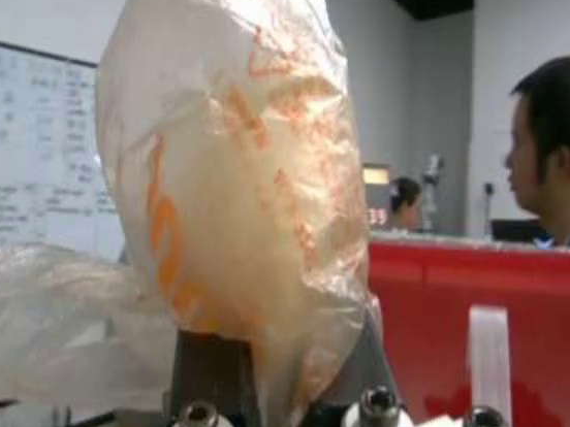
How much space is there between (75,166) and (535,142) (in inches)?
85.00

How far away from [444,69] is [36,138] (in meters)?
4.418

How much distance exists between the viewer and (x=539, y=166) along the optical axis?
1222mm

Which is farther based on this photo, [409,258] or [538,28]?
[538,28]

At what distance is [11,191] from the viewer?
7.526 feet

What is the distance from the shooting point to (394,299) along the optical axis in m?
0.394

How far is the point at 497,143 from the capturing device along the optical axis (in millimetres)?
5205

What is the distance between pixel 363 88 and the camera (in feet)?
16.690

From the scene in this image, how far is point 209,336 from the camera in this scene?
0.113 metres

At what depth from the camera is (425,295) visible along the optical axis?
381 millimetres

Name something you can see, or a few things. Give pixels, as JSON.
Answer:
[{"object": "bagged bun", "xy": [235, 166]}]

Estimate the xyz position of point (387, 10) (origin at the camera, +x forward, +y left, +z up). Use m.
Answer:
(5.462, -1.036, 1.557)

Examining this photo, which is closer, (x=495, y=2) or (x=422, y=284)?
(x=422, y=284)

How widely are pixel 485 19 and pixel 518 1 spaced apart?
292mm

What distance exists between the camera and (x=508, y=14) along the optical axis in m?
5.203

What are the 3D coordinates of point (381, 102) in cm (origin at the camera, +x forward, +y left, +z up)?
(539.5, -97.1, 84.4)

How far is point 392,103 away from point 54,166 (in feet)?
12.887
